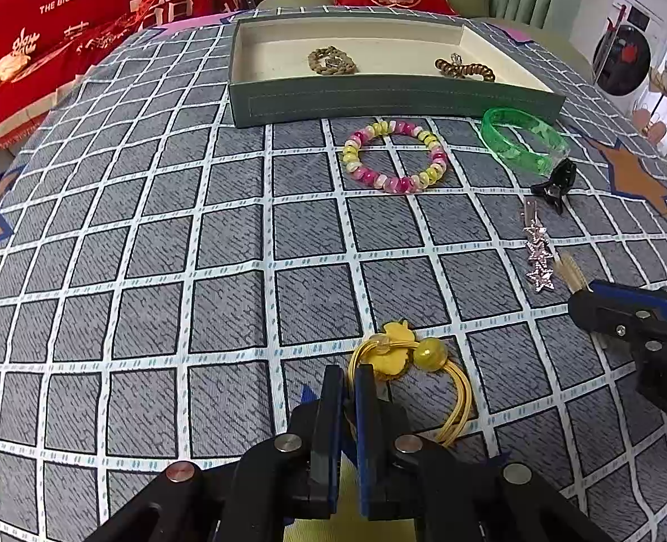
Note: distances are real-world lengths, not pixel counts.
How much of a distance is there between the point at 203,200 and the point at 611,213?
27.9 centimetres

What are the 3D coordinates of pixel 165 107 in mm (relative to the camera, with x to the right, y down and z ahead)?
(-143, -139, 246)

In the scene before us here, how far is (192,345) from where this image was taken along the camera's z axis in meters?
0.132

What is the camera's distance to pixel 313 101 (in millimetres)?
216

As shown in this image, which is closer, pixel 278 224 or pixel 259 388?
pixel 259 388

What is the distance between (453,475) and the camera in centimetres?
6.3

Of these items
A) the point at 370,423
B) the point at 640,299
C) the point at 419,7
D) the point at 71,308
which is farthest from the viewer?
the point at 419,7

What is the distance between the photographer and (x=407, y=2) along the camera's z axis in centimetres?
82.7

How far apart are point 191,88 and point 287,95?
12.5cm

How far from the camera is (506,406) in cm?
12.0

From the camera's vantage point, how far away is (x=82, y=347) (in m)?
0.127

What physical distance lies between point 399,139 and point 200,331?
0.172 metres

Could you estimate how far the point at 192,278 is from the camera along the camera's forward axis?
0.496 feet

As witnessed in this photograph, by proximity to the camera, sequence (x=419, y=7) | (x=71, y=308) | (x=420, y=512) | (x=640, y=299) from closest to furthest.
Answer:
(x=420, y=512), (x=640, y=299), (x=71, y=308), (x=419, y=7)

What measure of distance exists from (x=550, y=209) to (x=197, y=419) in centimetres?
22.7

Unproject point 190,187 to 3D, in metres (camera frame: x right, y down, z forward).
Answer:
(-0.084, -0.049, 0.187)

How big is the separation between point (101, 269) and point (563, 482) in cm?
23.9

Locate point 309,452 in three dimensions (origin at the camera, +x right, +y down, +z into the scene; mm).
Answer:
(-6, 44, 77)

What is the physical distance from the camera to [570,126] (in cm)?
26.6

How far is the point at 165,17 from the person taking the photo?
2.178 ft

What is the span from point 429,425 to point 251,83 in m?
0.213

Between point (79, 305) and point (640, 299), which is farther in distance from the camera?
point (79, 305)

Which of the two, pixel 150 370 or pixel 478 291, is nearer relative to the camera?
pixel 150 370
